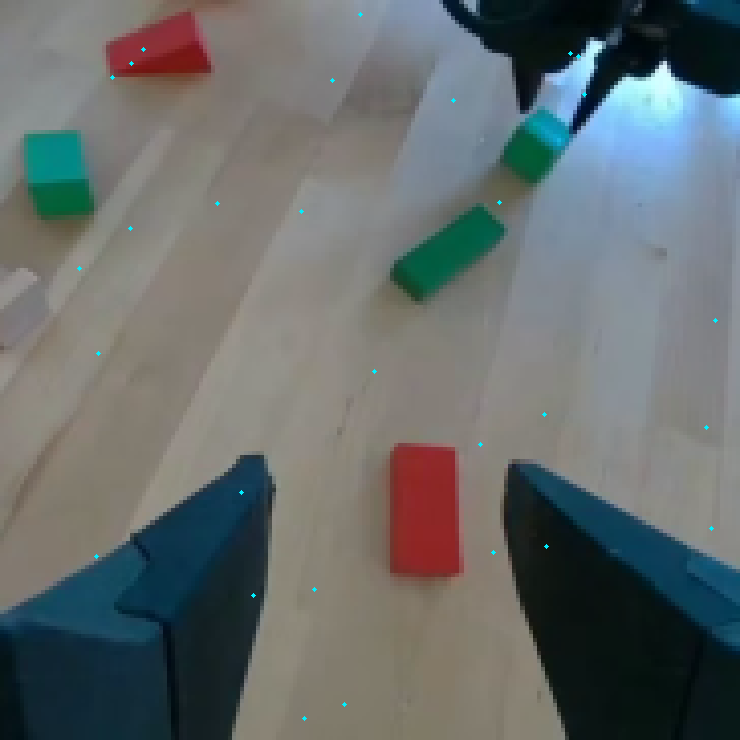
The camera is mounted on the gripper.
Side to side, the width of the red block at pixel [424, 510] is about 3.3 centimetres.
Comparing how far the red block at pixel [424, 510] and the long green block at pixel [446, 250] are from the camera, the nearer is the red block.
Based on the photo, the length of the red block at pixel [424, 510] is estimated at 6.4 centimetres.
